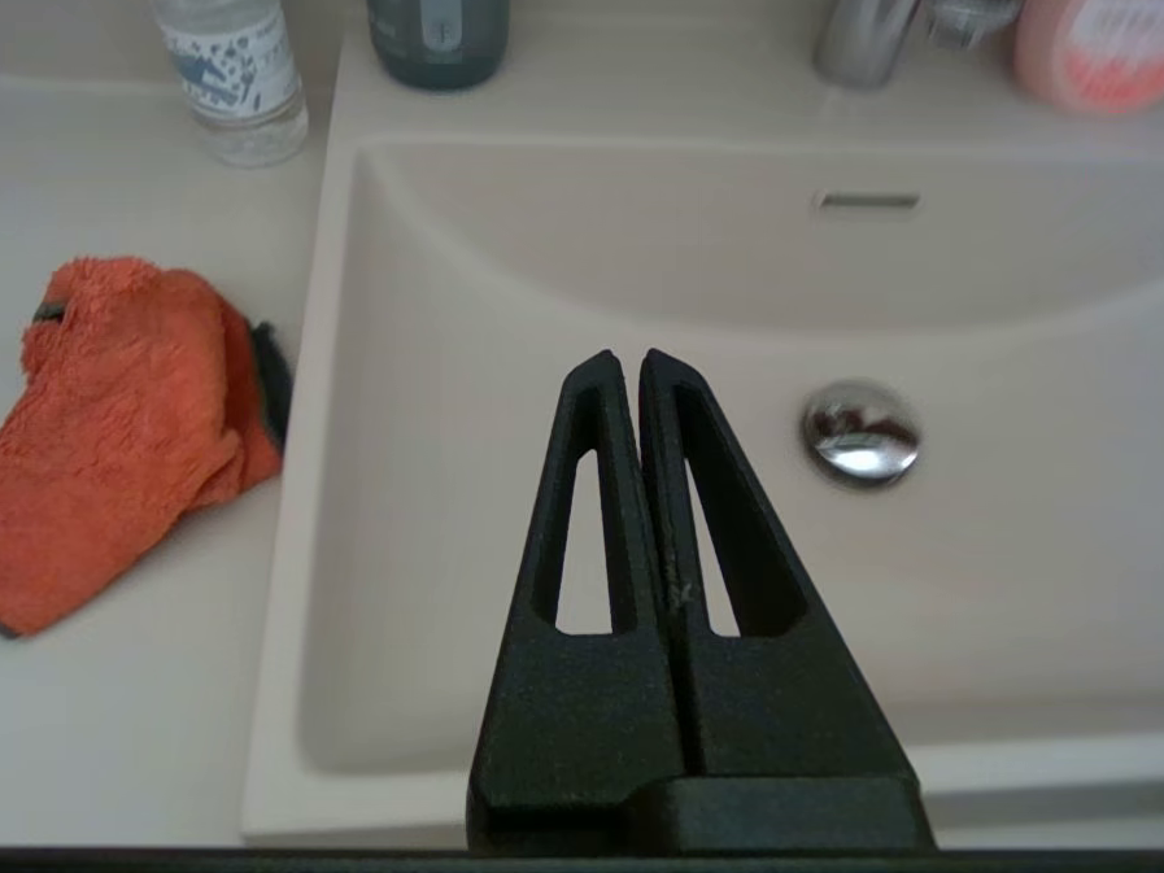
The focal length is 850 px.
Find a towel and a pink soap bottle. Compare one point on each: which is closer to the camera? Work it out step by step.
Towel: pixel (114, 440), depth ≈ 33.7 cm
Pink soap bottle: pixel (1133, 9), depth ≈ 44.6 cm
Depths: 33.7 < 44.6
Closer: towel
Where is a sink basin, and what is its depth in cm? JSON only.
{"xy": [737, 275], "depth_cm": 51.1}
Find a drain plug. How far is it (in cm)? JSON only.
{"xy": [860, 428], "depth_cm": 50.0}
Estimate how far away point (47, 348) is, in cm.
33.4
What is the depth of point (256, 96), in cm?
46.2
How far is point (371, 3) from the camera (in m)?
0.436
